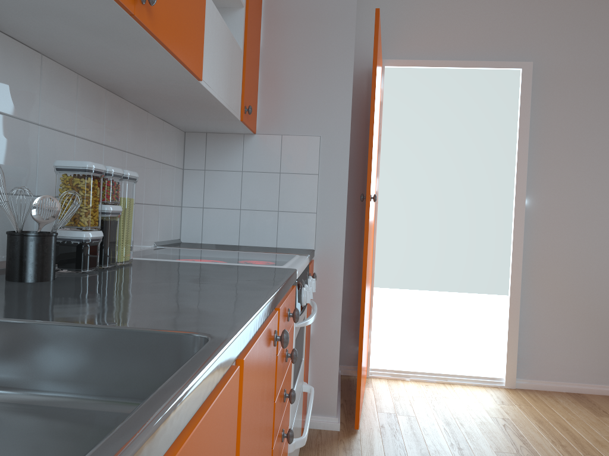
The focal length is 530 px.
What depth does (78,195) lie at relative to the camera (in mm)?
1221

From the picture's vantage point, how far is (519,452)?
2.39m

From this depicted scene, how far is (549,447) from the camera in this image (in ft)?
8.03

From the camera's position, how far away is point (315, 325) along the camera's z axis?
8.38 feet

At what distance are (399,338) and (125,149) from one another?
8.31 meters

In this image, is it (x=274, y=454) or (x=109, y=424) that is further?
(x=274, y=454)

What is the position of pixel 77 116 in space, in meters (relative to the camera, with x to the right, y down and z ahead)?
(-0.63, -0.32, 1.57)

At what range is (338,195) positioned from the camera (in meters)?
2.54

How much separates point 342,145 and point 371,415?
1406mm

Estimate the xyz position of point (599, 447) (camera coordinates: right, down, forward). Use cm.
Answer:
(146, 106, 247)

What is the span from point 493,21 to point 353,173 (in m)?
1.30

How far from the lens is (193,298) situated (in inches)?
37.3

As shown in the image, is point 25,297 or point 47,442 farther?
point 25,297

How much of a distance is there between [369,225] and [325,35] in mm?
945

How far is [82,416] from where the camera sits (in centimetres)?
67

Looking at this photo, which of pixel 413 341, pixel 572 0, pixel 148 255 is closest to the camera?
pixel 148 255

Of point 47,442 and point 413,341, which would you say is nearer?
point 47,442

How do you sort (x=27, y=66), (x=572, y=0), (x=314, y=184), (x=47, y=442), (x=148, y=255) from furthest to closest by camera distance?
(x=572, y=0)
(x=314, y=184)
(x=148, y=255)
(x=27, y=66)
(x=47, y=442)

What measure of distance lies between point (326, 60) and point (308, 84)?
144 millimetres

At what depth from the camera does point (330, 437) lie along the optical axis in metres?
2.44

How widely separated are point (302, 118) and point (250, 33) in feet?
1.54

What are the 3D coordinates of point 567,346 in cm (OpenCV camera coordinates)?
(175, 78, 331)

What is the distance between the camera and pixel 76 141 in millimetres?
1569
